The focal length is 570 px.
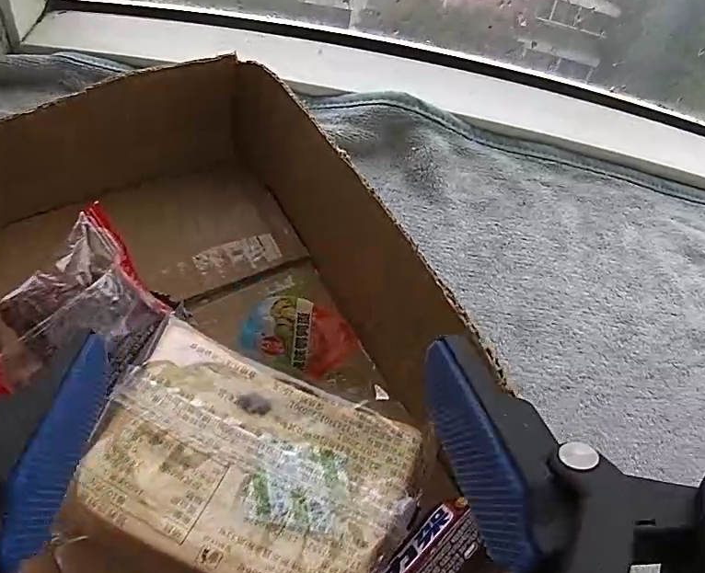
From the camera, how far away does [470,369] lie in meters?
0.102

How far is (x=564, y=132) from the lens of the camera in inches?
13.18

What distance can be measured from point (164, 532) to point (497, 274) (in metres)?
0.199

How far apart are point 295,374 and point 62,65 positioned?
25.1cm

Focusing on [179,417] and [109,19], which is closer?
[179,417]

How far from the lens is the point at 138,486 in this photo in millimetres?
167

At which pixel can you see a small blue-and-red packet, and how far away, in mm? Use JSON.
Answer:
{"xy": [295, 337], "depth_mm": 228}

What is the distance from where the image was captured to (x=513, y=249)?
29.7 cm

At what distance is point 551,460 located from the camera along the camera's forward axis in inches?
3.17

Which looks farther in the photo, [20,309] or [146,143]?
[146,143]

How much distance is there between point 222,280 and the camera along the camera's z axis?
0.837 feet

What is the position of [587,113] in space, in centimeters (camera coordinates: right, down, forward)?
(16.0, -10.7, 34.2)

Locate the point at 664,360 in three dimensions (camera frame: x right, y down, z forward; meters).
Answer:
(0.169, 0.046, 0.273)

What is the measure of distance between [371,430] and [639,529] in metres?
0.129

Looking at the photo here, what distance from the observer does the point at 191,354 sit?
199 millimetres

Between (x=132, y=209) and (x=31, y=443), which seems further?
(x=132, y=209)

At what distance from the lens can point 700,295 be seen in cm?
29.9

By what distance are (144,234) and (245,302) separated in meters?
0.062
